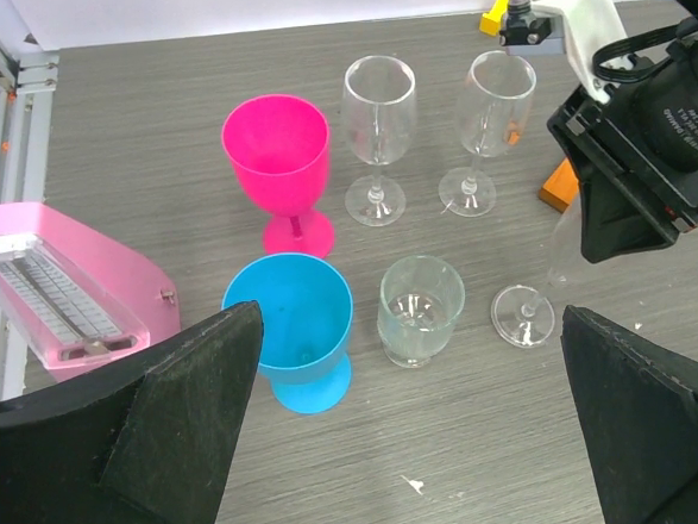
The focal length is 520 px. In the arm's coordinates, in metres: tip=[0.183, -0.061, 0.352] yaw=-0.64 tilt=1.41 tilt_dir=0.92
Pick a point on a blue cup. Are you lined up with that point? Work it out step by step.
Blue cup: at (299, 288)
Going straight down, the gripper lands at: (378, 470)
Offset right in the image ≈ -0.067 m
Offset up in the image ≈ 0.111 m
Image right, in the arm's axes = (cos(yaw), sin(yaw)) = (cos(-0.64), sin(-0.64)) = (0.802, -0.597)
Image up, in the arm's axes = (-sin(yaw), cos(yaw)) = (0.597, 0.802)
Move = offset right × image right + offset up × image up = -0.067 × (0.802, -0.597) + 0.111 × (0.597, 0.802) = (0.013, 0.129) m
Target = tip + move = (0.183, -0.061) + (0.013, 0.129) = (0.196, 0.068) m
Length of the move = √(0.013² + 0.129²) = 0.130 m
Lined up (within 0.02 m)? 0.130 ≥ 0.02, so no
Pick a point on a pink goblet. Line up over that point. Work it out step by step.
Pink goblet: at (274, 136)
Going straight down, the gripper lands at: (378, 470)
Offset right in the image ≈ -0.106 m
Offset up in the image ≈ 0.256 m
Image right, in the arm's axes = (cos(yaw), sin(yaw)) = (cos(-0.64), sin(-0.64)) = (0.802, -0.597)
Image up, in the arm's axes = (-sin(yaw), cos(yaw)) = (0.597, 0.802)
Move = offset right × image right + offset up × image up = -0.106 × (0.802, -0.597) + 0.256 × (0.597, 0.802) = (0.068, 0.269) m
Target = tip + move = (0.183, -0.061) + (0.068, 0.269) = (0.251, 0.208) m
Length of the move = √(0.068² + 0.269²) = 0.277 m
Lined up to begin with (within 0.02 m)? 0.277 ≥ 0.02, so no
